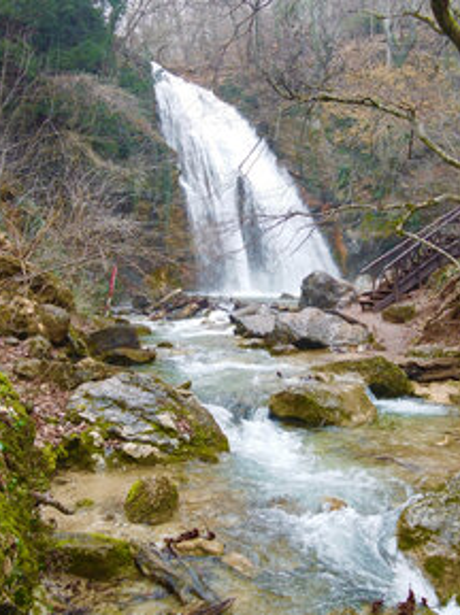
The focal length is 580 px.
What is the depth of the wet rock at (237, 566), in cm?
448.4
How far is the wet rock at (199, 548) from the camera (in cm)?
455.5
